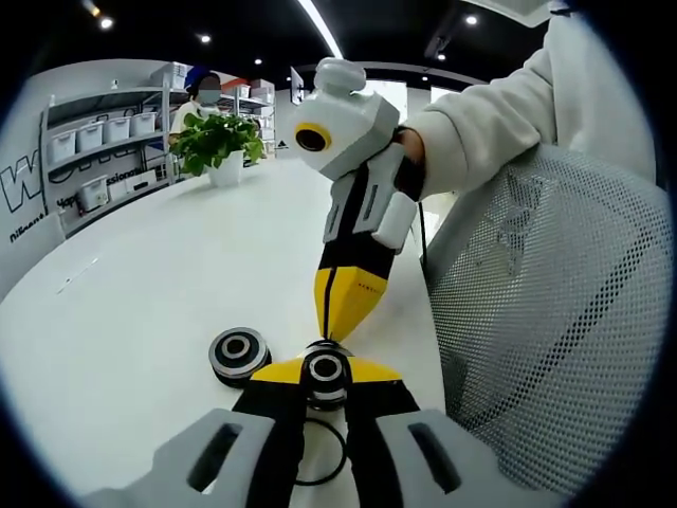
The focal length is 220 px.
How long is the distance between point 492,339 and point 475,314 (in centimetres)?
3.6

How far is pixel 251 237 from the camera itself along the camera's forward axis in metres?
0.329

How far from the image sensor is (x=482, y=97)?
0.154 metres

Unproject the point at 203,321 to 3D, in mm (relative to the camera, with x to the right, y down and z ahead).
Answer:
(-119, 57, 173)

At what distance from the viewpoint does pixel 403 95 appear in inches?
164.71

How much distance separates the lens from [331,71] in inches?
4.53

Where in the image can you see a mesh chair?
(550,319)

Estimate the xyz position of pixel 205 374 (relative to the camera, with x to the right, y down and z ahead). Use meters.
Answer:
(-0.093, 0.084, 0.126)

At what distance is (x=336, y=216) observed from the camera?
0.177 meters

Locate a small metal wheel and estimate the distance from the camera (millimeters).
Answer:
(325, 366), 124 millimeters

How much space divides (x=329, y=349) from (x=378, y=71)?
5883mm

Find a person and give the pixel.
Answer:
(196, 101)

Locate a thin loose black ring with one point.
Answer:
(342, 461)

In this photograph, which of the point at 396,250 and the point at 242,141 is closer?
the point at 396,250

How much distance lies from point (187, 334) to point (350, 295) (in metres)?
0.147

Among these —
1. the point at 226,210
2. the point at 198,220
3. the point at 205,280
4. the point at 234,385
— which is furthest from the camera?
the point at 226,210

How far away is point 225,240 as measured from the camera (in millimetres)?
320

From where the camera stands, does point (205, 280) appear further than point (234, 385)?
Yes

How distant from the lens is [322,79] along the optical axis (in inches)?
4.79

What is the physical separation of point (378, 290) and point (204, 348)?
141mm

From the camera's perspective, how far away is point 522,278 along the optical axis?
0.449 feet
